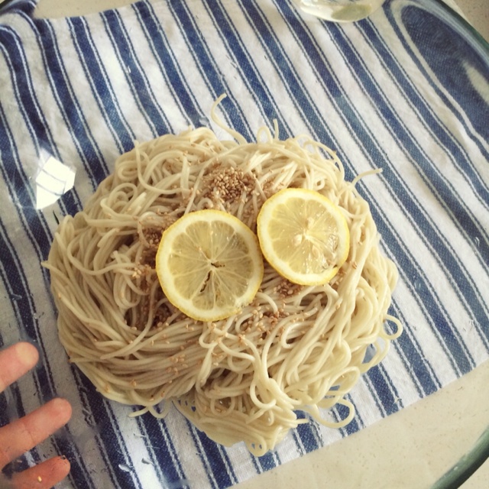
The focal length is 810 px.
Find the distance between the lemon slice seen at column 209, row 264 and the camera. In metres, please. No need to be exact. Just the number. 0.41
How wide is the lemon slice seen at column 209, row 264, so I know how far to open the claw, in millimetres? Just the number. 56
